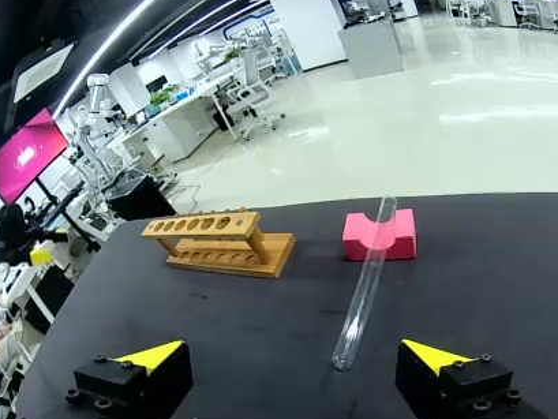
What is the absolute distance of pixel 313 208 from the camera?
0.440 metres

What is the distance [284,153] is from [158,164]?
242.9 centimetres

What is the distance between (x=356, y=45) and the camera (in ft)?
10.461

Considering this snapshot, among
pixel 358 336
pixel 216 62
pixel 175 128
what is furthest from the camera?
pixel 216 62

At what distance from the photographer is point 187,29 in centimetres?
552.6

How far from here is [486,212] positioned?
0.292 metres

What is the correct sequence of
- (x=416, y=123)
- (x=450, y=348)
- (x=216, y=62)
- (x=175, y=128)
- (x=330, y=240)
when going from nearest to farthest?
1. (x=450, y=348)
2. (x=330, y=240)
3. (x=416, y=123)
4. (x=175, y=128)
5. (x=216, y=62)

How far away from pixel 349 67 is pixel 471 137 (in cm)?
313.7

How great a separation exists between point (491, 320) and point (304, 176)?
6.438 ft

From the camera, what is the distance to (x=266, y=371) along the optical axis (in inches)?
10.41

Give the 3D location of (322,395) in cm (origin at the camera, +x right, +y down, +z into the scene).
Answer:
(3.8, 16.9, 22.2)

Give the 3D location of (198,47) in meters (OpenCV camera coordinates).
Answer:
(-1.456, -2.911, 4.408)

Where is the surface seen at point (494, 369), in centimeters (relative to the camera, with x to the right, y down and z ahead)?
(6.2, 4.4, 5.6)

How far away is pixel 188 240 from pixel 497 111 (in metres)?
2.535

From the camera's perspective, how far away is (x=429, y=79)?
8.962 ft

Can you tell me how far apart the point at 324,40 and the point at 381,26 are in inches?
66.16

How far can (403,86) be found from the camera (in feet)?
9.278

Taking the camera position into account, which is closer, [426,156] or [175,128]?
[426,156]

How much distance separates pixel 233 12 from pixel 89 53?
321.1 centimetres

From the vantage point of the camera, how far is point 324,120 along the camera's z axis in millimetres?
2827

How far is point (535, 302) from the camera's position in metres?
0.184

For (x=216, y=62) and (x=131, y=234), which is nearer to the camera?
(x=131, y=234)

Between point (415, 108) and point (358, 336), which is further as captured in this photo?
point (415, 108)
